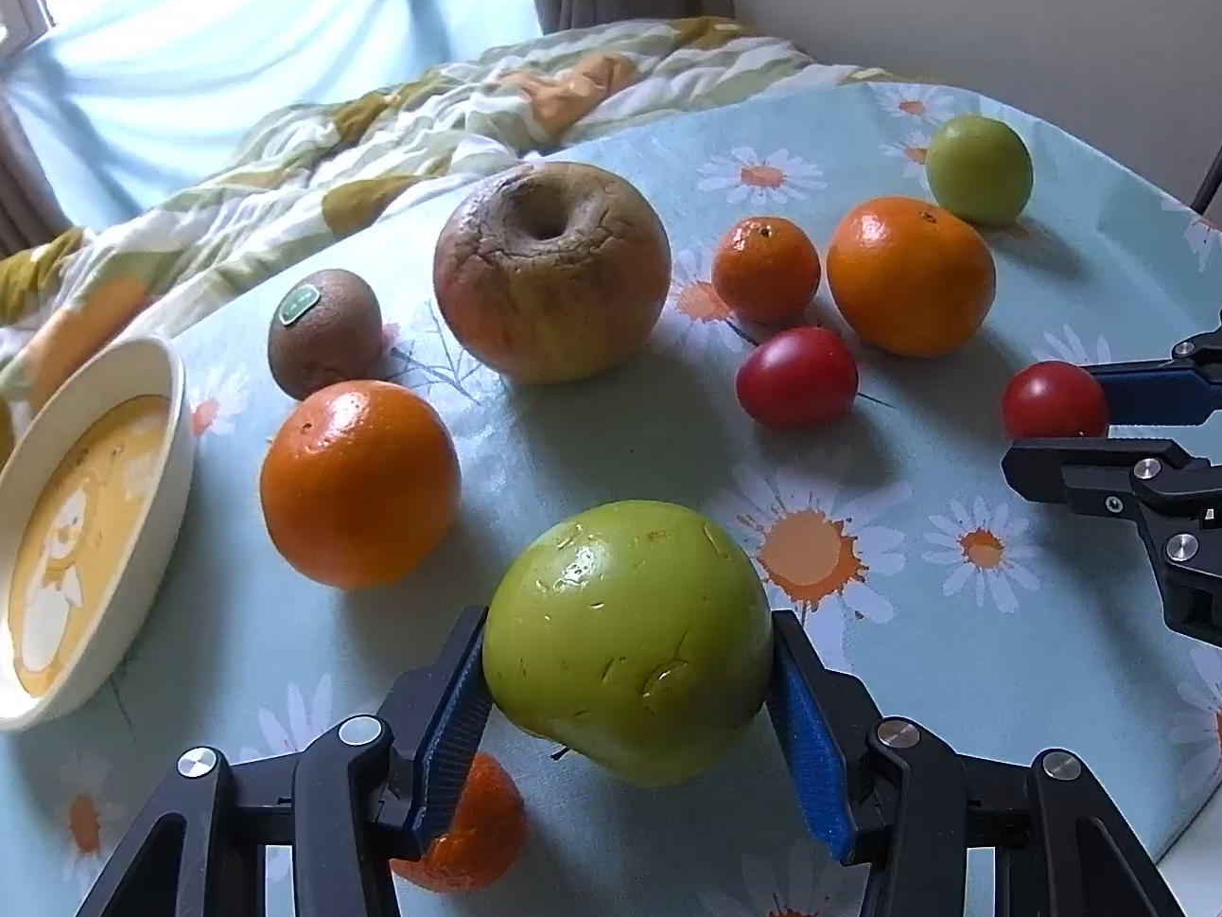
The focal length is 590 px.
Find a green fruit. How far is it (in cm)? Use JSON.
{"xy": [627, 637], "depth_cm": 8.6}
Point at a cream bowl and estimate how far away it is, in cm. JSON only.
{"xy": [149, 530], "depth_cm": 14.5}
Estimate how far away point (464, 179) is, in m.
0.492
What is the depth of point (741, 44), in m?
0.770
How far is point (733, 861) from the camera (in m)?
0.110
